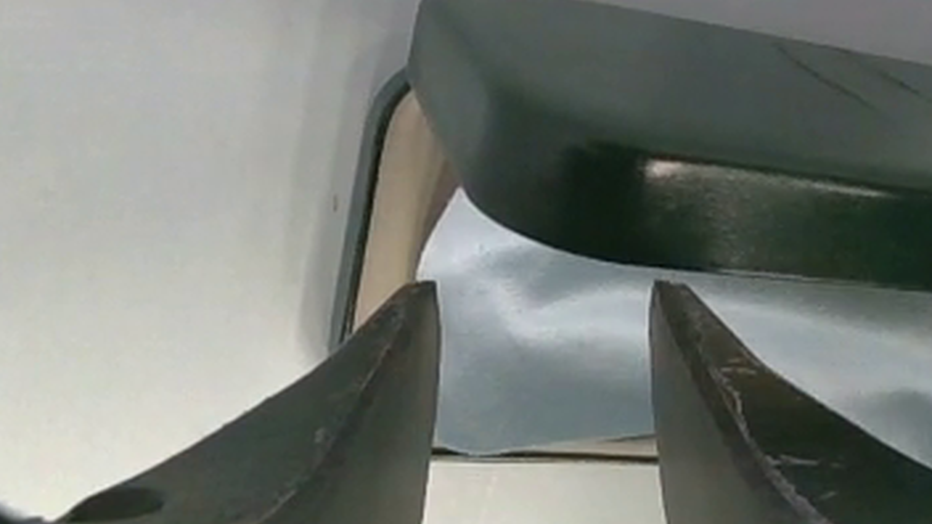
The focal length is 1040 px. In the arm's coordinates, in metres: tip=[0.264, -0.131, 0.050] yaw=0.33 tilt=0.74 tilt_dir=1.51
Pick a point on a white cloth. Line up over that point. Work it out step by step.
White cloth: at (546, 326)
Where the gripper would land: (482, 232)
Error right in the picture ≈ 0.012 m
Error up in the picture ≈ -0.019 m
Picture right, in the arm's axes = (cos(yaw), sin(yaw)) = (cos(0.33), sin(0.33)) = (0.946, 0.324)
Picture up, in the arm's axes = (-sin(yaw), cos(yaw)) = (-0.324, 0.946)
Move = error right · picture right + error up · picture up = 0.012 · (0.946, 0.324) + (-0.019) · (-0.324, 0.946) = (0.018, -0.014) m
Goal = tip + move = (0.264, -0.131) + (0.018, -0.014) = (0.282, -0.145) m
Length of the move = √(0.018² + (-0.014)²) = 0.023 m
Lined up before the move (within 0.02 m)? 0.023 ≥ 0.02, so no
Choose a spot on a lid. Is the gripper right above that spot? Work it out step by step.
Lid: at (623, 136)
Where the gripper would land: (482, 232)
Error right in the picture ≈ -0.003 m
Error up in the picture ≈ 0.028 m
Picture right, in the arm's axes = (cos(yaw), sin(yaw)) = (cos(0.33), sin(0.33)) = (0.946, 0.324)
Picture up, in the arm's axes = (-sin(yaw), cos(yaw)) = (-0.324, 0.946)
Move = error right · picture right + error up · picture up = -0.003 · (0.946, 0.324) + 0.028 · (-0.324, 0.946) = (-0.012, 0.026) m
Goal = tip + move = (0.264, -0.131) + (-0.012, 0.026) = (0.252, -0.105) m
Length of the move = √((-0.012)² + 0.026²) = 0.029 m
Lined up (within 0.02 m)? 0.029 ≥ 0.02, so no
